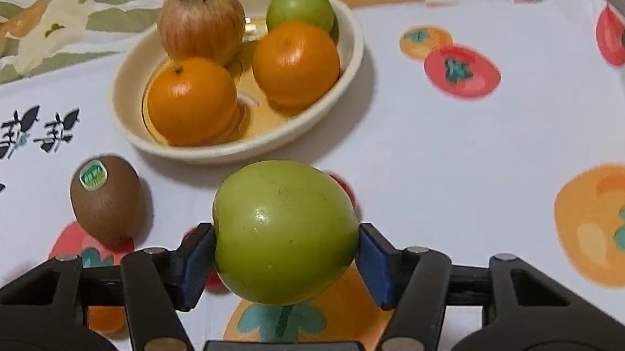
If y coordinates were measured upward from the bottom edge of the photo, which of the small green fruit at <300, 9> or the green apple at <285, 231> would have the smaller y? the green apple
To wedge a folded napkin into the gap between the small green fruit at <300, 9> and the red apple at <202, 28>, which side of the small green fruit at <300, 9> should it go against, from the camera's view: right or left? left
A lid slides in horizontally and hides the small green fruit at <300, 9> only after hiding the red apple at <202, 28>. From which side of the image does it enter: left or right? left
